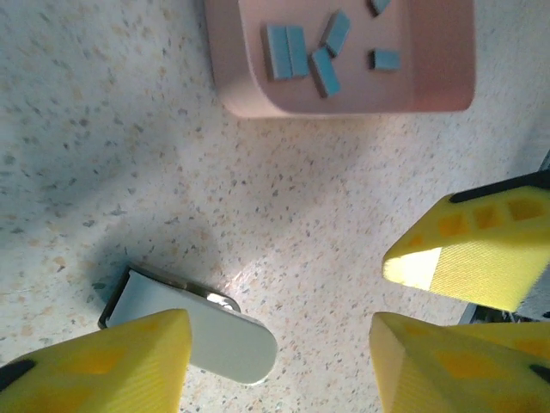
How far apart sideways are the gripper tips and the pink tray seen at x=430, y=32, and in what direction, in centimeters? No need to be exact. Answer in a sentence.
With respect to the gripper tips, the lateral displacement of the pink tray seen at x=430, y=32 is 11 centimeters right.
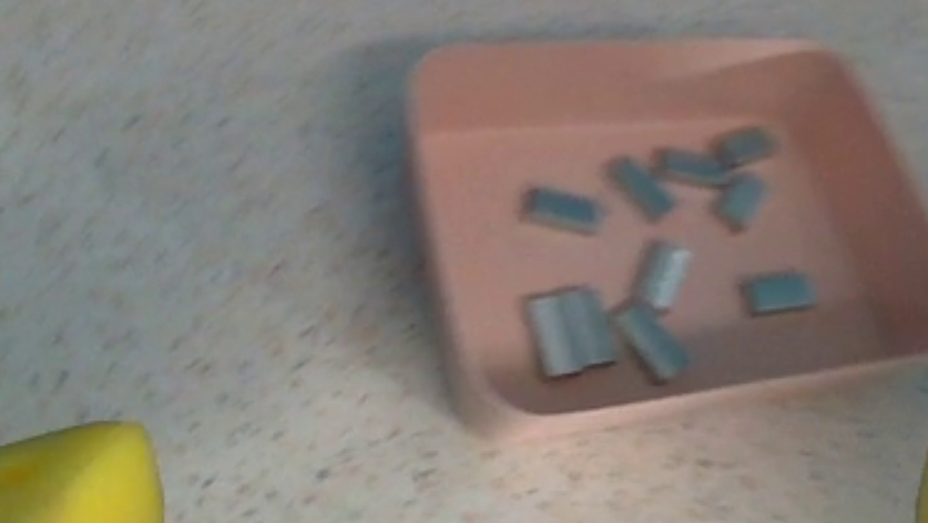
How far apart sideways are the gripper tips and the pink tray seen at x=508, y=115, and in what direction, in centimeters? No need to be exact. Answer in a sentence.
With respect to the gripper tips, the lateral displacement of the pink tray seen at x=508, y=115 is 1 centimeter left.
